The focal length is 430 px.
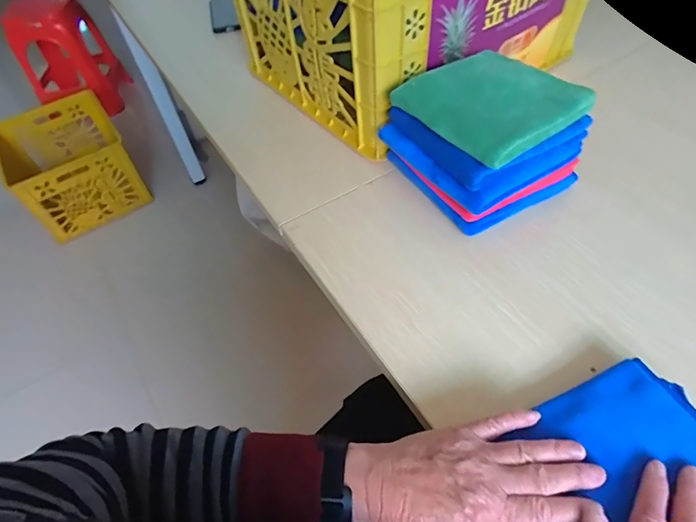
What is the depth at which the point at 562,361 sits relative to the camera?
0.40 m

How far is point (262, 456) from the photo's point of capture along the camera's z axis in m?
0.33

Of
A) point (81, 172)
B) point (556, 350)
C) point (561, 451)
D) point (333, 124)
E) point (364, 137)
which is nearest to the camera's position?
point (561, 451)

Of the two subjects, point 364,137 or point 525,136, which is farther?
point 364,137

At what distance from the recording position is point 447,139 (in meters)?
0.45

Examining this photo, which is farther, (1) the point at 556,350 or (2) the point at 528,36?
(2) the point at 528,36

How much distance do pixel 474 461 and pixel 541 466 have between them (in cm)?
4.7

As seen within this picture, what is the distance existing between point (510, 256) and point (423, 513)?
0.29m

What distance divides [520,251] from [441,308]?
0.12 metres

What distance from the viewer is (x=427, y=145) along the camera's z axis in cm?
48.1

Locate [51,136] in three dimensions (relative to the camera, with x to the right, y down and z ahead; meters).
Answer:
(-1.383, -0.582, 1.989)

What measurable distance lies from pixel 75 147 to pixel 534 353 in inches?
91.44

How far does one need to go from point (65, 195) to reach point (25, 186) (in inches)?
5.14

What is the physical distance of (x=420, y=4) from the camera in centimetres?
48.2

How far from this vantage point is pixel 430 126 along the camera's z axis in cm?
45.9

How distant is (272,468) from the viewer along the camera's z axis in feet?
1.07

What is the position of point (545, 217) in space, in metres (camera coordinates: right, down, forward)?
(0.239, -0.053, 0.514)

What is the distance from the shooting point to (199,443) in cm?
32.0

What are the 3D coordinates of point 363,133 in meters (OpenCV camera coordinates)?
(0.022, -0.179, 0.597)

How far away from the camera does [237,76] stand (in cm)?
137.7

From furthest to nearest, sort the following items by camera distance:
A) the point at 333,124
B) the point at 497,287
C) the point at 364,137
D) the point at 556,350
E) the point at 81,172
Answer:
the point at 81,172 → the point at 333,124 → the point at 364,137 → the point at 497,287 → the point at 556,350

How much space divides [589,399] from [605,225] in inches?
10.01

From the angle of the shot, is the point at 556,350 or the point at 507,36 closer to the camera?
the point at 556,350
